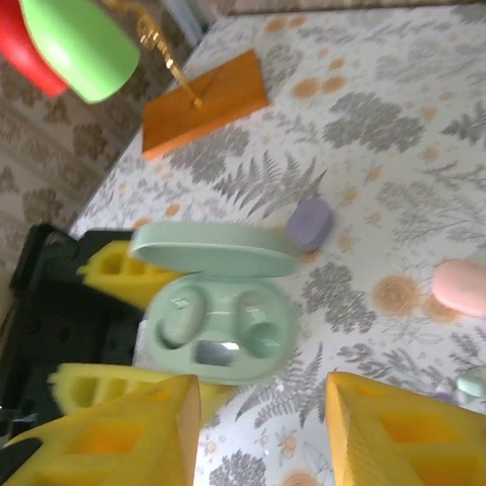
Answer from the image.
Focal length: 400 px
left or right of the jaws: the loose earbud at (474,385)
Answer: Right
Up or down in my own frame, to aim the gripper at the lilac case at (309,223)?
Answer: Down
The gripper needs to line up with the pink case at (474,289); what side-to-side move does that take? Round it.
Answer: Right 18 centimeters
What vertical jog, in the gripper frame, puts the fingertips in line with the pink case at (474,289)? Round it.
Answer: Down 10 centimeters
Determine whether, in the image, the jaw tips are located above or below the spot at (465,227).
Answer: Below
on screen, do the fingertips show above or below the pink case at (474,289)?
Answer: Below
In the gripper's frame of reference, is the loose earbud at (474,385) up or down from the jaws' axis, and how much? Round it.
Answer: Down 16 centimeters
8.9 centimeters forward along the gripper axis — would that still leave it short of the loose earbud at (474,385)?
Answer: Yes
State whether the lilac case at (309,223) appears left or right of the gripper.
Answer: Right
